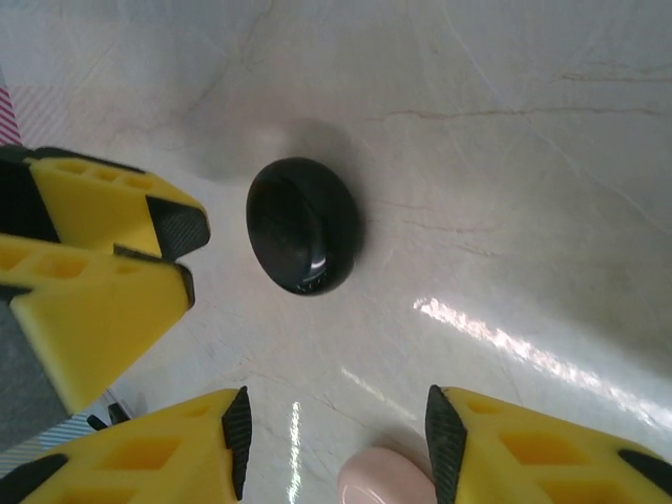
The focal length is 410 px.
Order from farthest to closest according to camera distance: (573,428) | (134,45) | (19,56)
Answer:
(19,56) → (134,45) → (573,428)

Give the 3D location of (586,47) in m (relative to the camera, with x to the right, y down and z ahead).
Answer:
(0.052, -0.042, 0.084)

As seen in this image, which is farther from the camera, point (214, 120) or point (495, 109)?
point (214, 120)

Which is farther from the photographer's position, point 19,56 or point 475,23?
point 19,56

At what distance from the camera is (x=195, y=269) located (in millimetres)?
245

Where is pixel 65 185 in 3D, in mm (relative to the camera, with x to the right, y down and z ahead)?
(-91, -23, 140)

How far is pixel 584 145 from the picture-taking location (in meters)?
0.09

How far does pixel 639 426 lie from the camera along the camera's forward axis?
0.316 ft

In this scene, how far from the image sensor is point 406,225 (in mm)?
128

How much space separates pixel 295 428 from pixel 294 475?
36 millimetres

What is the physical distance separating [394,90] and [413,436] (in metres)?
0.12

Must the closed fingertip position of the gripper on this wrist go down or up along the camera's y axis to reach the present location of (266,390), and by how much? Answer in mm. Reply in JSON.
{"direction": "down", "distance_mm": 39}

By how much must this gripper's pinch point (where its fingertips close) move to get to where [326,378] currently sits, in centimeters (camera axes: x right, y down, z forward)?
(-0.4, 2.0, 8.8)

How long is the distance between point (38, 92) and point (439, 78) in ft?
1.38

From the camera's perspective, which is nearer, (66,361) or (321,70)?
(66,361)

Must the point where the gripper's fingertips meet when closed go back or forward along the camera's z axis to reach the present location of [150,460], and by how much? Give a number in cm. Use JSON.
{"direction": "back", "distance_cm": 2.4}

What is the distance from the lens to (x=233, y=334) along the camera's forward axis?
9.18 inches

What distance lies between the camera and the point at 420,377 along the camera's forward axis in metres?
0.14

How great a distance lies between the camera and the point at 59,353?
9.3 cm

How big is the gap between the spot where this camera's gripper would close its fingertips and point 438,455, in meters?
0.02

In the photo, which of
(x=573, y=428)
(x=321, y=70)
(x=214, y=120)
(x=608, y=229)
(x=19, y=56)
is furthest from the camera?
(x=19, y=56)

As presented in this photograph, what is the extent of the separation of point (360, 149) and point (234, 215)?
0.09m

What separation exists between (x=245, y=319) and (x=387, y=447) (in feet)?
0.32

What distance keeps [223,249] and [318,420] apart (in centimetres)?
9.7

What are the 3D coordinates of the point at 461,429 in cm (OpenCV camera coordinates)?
(2.3, 3.1, 7.2)

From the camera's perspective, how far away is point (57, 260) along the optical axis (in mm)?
103

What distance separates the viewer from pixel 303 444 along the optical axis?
21.1 cm
